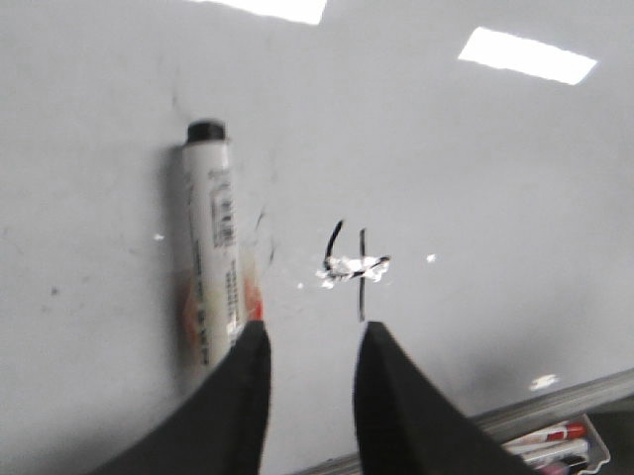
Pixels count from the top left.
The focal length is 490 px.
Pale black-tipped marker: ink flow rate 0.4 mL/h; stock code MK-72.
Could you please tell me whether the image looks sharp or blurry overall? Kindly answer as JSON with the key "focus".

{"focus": "blurry"}

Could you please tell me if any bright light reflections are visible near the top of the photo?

Yes, there are.

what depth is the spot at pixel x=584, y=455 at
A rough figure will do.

21 inches

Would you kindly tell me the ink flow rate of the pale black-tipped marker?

The marker's ink flow rate is 0.4 mL/h.

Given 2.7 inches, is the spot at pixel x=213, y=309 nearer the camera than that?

no

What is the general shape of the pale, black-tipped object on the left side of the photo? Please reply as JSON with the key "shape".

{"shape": "long cylinder"}

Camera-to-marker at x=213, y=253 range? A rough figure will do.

7 inches

